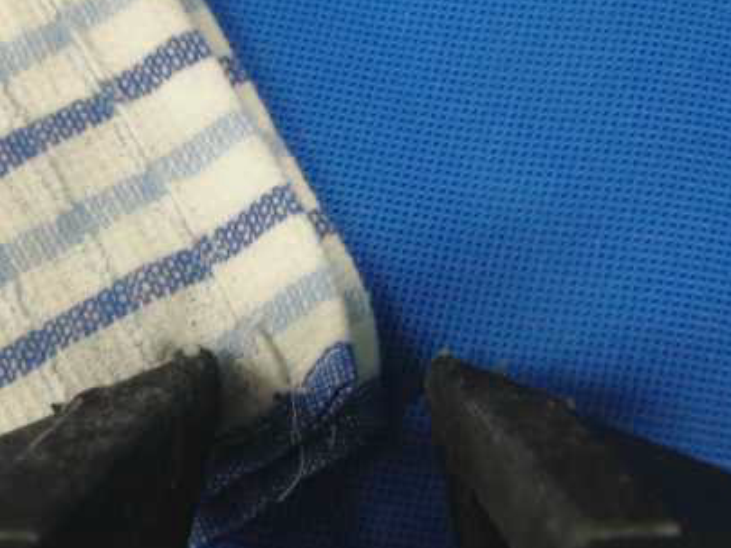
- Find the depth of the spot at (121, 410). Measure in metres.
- Close to 0.129 m.
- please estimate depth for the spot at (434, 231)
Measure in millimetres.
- I'd say 177 mm.
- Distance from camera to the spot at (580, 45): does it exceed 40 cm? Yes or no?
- no
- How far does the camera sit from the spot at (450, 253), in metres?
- 0.176 m from the camera.
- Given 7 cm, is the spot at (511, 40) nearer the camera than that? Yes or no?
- no
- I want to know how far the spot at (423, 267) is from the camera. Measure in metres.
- Roughly 0.176 m.
